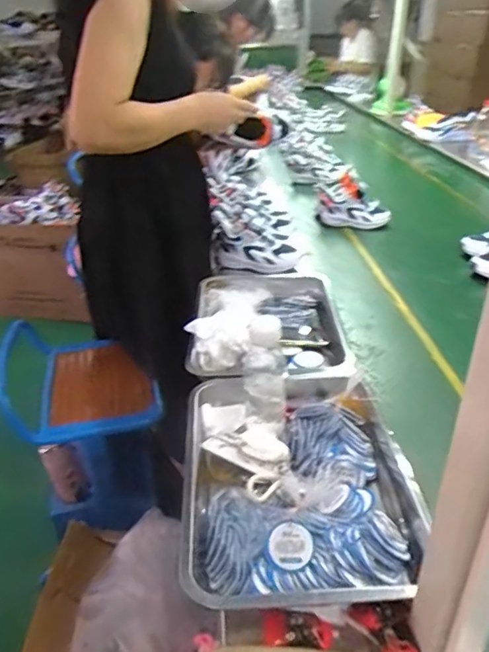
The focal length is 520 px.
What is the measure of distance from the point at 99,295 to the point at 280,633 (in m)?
1.09

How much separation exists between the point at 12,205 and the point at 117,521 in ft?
5.55

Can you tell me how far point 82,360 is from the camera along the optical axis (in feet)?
4.42

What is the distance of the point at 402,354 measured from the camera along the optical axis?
0.97 meters

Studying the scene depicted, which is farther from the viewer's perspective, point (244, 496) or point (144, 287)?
point (144, 287)

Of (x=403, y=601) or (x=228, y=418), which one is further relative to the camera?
(x=228, y=418)

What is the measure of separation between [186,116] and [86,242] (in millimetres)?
514

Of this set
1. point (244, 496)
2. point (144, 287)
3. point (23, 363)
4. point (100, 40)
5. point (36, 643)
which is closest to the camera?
point (244, 496)

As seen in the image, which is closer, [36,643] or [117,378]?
[36,643]

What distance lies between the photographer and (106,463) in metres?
1.29

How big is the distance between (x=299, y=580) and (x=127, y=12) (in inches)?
33.86

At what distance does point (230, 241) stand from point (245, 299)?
0.22m

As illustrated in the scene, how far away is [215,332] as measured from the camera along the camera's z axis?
2.925 ft

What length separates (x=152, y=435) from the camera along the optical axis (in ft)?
4.26

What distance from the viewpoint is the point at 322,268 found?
4.158 ft

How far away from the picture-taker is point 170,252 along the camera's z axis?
130.2 centimetres

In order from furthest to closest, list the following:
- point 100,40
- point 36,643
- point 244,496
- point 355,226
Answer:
point 355,226, point 36,643, point 100,40, point 244,496

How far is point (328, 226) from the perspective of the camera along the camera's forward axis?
1549 mm

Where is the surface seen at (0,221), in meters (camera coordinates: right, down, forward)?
(-1.054, -0.449, 2.252)

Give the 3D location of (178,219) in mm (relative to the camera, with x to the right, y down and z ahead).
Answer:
(-158, -256, 1251)

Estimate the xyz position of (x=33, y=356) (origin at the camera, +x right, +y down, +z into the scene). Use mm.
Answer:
(-497, 71, 1227)

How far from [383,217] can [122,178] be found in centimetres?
77.3

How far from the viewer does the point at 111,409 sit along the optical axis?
124.6 cm
